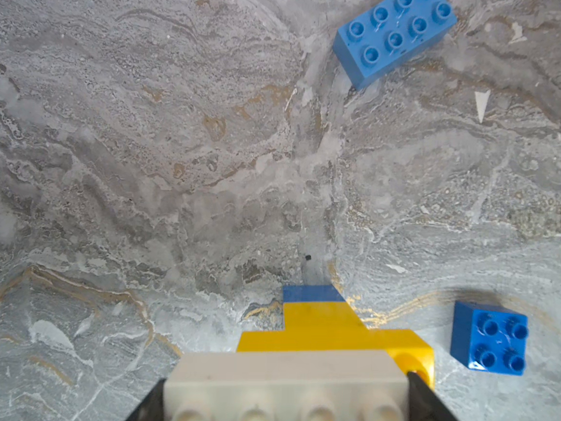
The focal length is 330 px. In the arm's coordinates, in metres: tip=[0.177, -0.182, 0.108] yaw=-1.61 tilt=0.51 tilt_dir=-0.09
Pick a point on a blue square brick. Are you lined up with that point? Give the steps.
Blue square brick: pixel (407, 23)
Where the gripper would land: (287, 388)
Gap right in the image ≈ 0.072 m
Gap up in the image ≈ 0.151 m
Image right, in the arm's axes = (cos(yaw), sin(yaw)) = (cos(-1.61), sin(-1.61)) = (-0.039, -0.999)
Image up, in the arm's axes = (-sin(yaw), cos(yaw)) = (0.999, -0.039)
Move = gap right × image right + gap up × image up = 0.072 × (-0.039, -0.999) + 0.151 × (0.999, -0.039) = (0.148, -0.078) m
New position = tip + move = (0.177, -0.182) + (0.148, -0.078) = (0.325, -0.260) m
Length of the move = √(0.148² + (-0.078)²) = 0.167 m
Lined up (within 0.02 m)? 0.167 ≥ 0.02, so no
